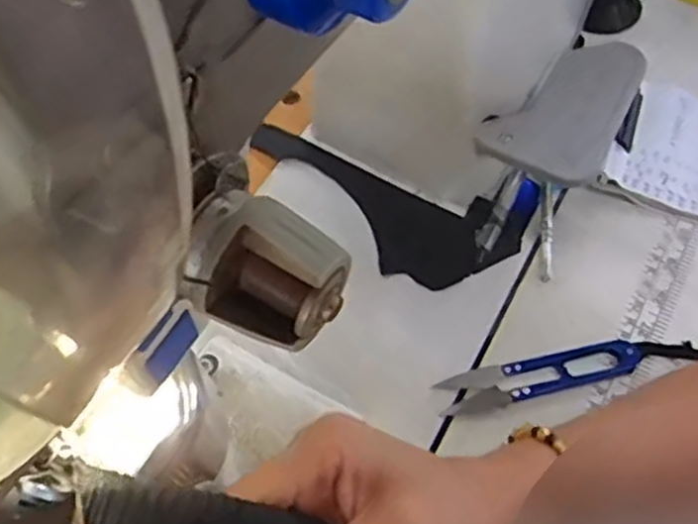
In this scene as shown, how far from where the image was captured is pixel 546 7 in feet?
1.523

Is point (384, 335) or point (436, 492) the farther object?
point (384, 335)

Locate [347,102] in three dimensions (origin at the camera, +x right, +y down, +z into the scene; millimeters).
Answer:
(-1, -101, 459)

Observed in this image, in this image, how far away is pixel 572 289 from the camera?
460 millimetres

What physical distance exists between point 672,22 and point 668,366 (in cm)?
35.9

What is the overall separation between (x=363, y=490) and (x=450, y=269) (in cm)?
23.4

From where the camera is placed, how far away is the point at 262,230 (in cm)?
11.2

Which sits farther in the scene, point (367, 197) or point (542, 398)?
point (367, 197)

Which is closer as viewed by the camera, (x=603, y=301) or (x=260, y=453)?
(x=260, y=453)

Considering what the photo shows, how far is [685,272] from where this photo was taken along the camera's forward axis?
0.461 m

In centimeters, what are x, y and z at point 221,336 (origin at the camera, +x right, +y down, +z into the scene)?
(-7.5, 4.3, 44.6)

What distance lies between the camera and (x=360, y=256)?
48.0cm

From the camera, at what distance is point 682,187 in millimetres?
483

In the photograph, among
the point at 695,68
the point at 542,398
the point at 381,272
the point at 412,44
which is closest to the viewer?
the point at 412,44

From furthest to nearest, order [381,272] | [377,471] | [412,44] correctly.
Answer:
[381,272], [412,44], [377,471]

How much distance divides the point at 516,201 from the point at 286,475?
30.6 centimetres

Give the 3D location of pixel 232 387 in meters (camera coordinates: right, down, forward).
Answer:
(-0.065, 0.070, 0.426)

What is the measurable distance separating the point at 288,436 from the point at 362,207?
0.162 meters

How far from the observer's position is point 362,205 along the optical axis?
49.8 centimetres

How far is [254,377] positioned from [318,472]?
0.193 metres

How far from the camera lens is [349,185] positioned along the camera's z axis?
504mm

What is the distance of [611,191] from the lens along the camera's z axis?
48.9 centimetres

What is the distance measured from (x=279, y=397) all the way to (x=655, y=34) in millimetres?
466
